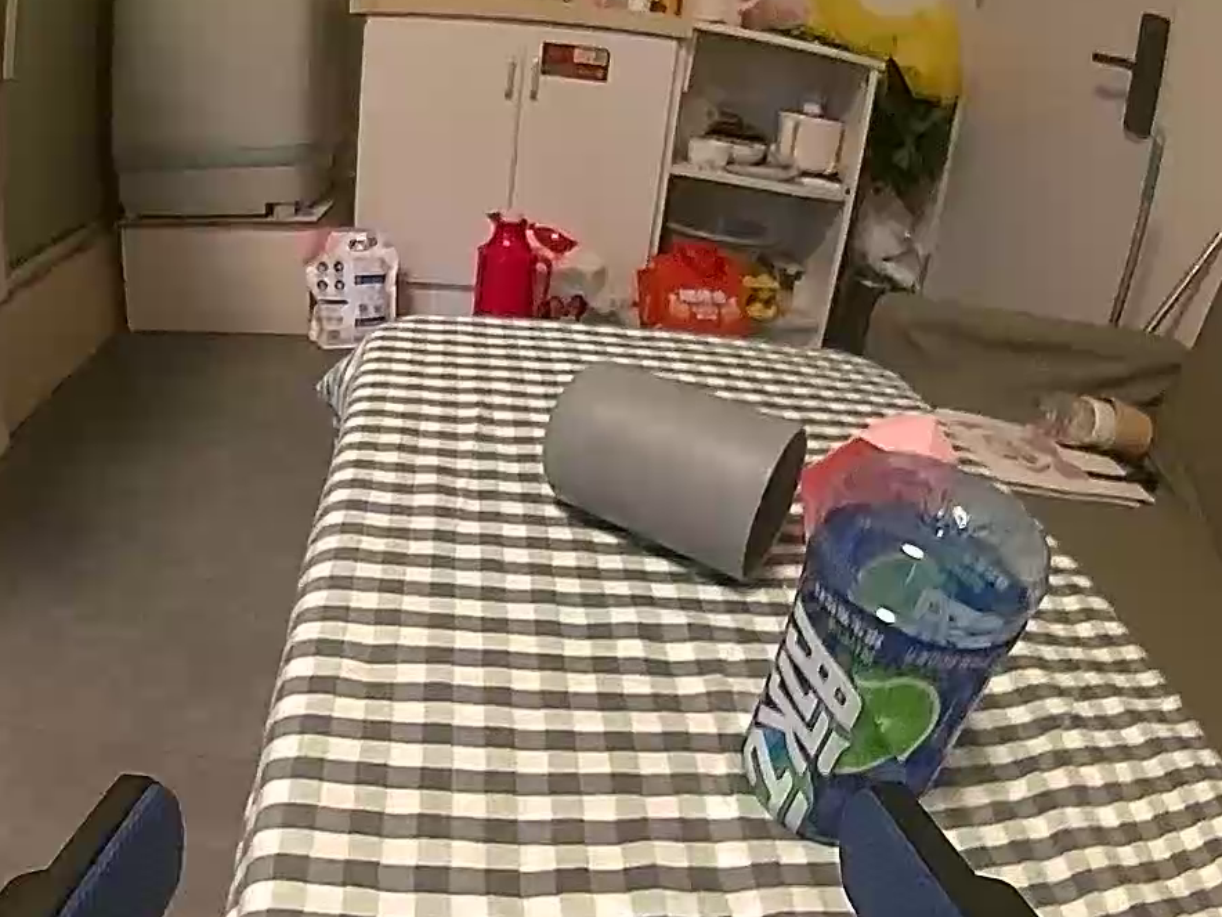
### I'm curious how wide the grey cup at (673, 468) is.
7.2 centimetres

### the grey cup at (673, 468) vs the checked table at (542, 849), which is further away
the grey cup

